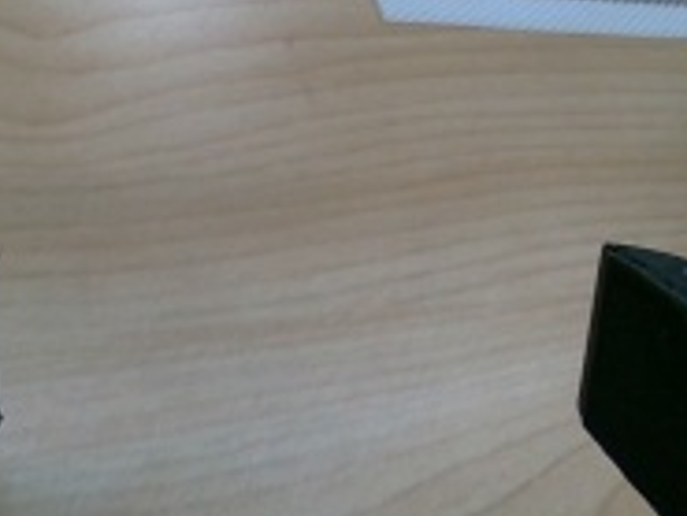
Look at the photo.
sensor-to-point at (206, 387) distance = 134 millimeters
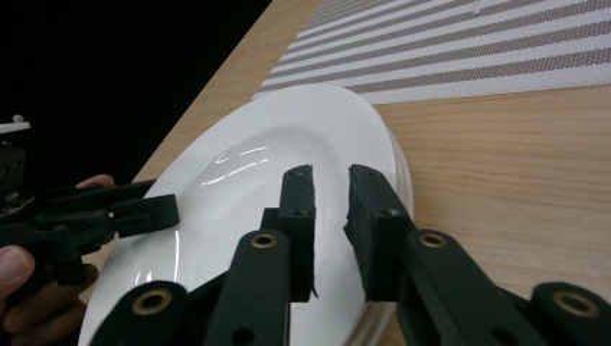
sensor-to-point at (556, 185) distance = 135 millimeters
